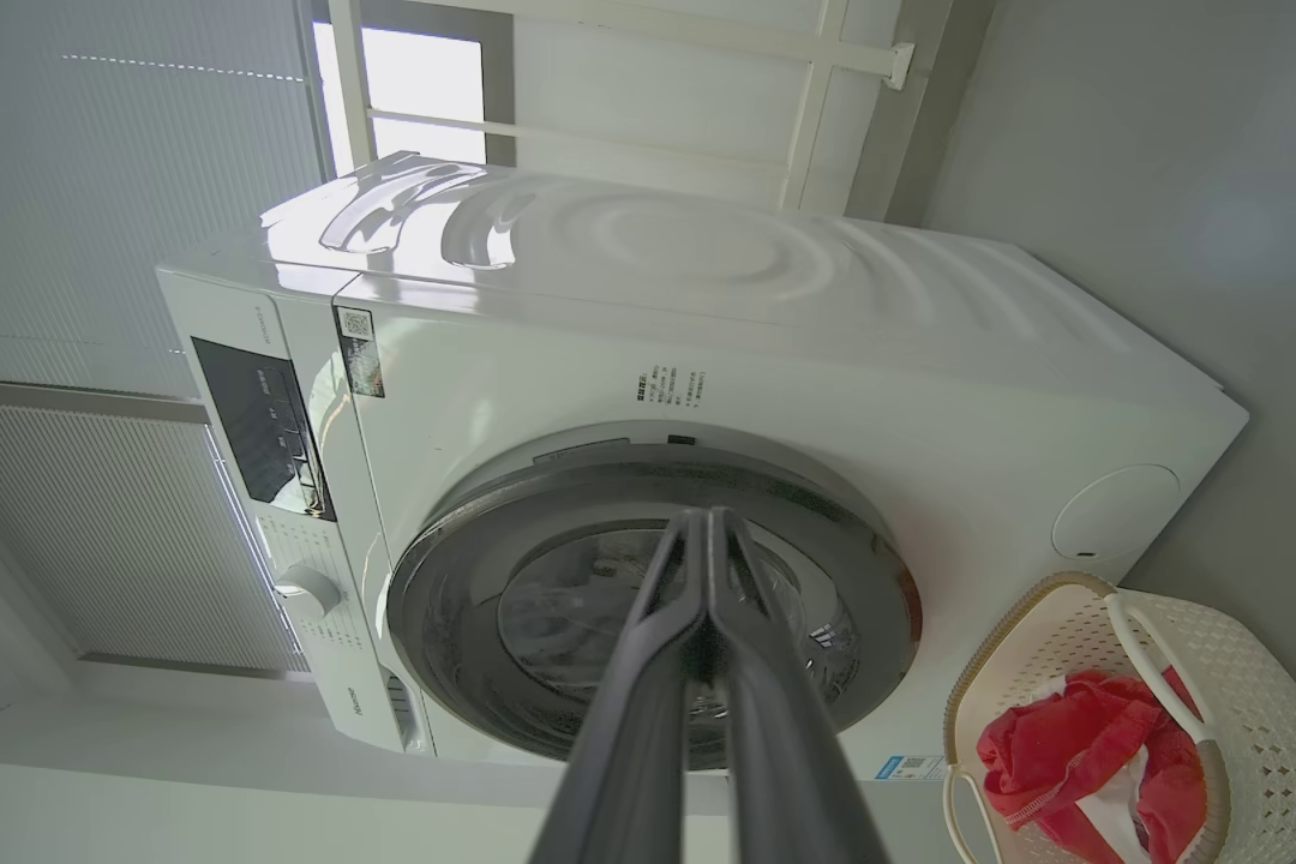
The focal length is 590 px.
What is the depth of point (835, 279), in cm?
52.8
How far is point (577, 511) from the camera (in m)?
0.437
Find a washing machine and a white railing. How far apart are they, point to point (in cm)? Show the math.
Washing machine: at (526, 358), depth ≈ 40.4 cm
White railing: at (819, 49), depth ≈ 100.5 cm
Offset across the image ≈ 69.1 cm
Depth offset = 100.5 − 40.4 = 60.1 cm
Total distance = √(offset across the image² + depth offset²) = √(69.1² + 60.1²) = 91.6 cm
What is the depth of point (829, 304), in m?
0.479
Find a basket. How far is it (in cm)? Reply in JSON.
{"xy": [1086, 625], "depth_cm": 49.3}
